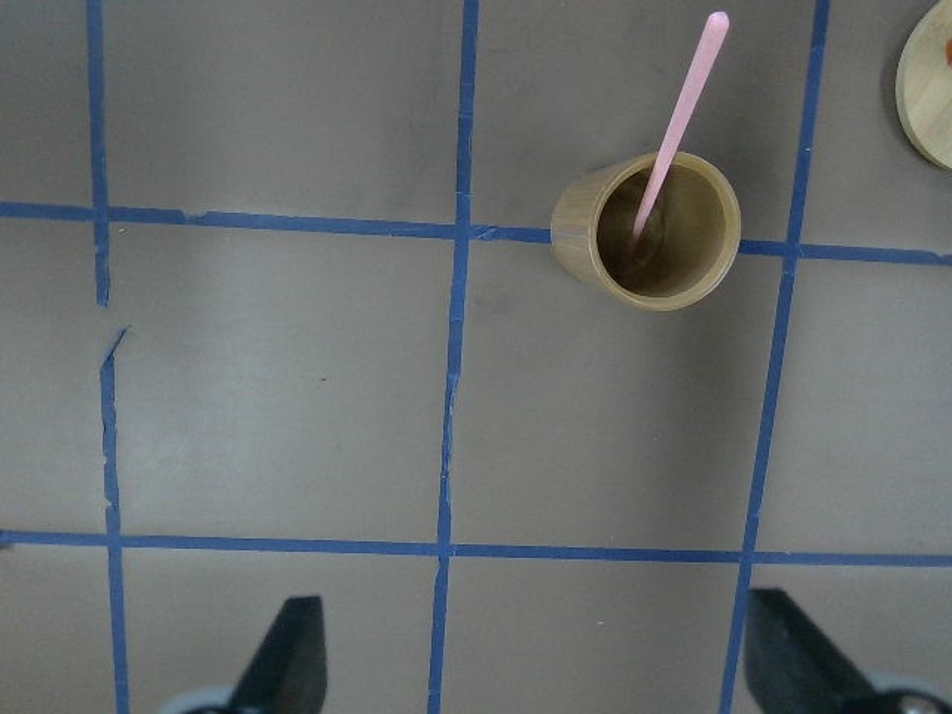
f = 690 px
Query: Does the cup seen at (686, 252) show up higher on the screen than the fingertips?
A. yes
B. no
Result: A
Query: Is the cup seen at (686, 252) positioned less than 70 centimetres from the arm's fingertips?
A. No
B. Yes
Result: B
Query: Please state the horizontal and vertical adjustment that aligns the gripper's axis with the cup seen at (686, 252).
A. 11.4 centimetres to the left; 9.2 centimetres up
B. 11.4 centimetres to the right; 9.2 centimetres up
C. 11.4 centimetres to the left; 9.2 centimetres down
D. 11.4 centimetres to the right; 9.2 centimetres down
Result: B
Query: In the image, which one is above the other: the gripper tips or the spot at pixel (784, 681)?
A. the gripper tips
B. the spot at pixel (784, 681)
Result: A
